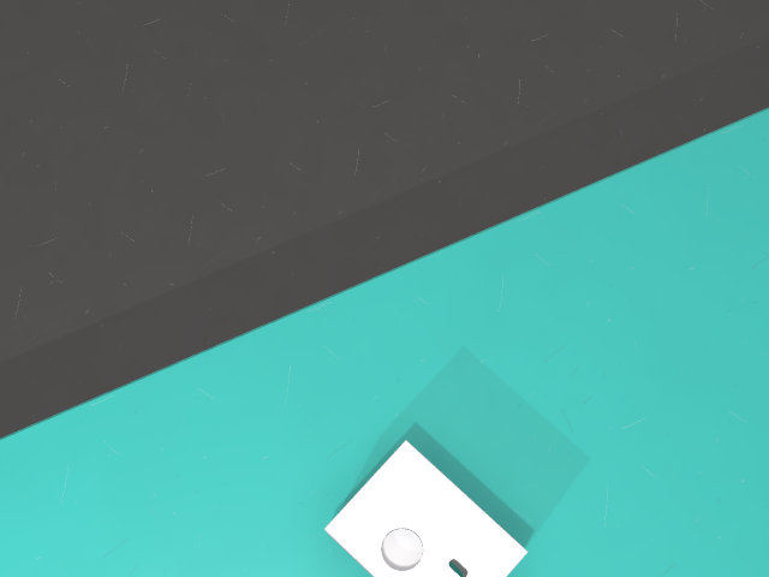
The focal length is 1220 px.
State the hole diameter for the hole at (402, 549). about 30mm
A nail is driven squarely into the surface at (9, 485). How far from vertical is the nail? about 0 deg
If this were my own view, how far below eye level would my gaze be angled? about 75 deg
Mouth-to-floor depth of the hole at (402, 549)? about 10mm
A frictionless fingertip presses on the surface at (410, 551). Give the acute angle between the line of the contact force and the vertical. about 0 deg
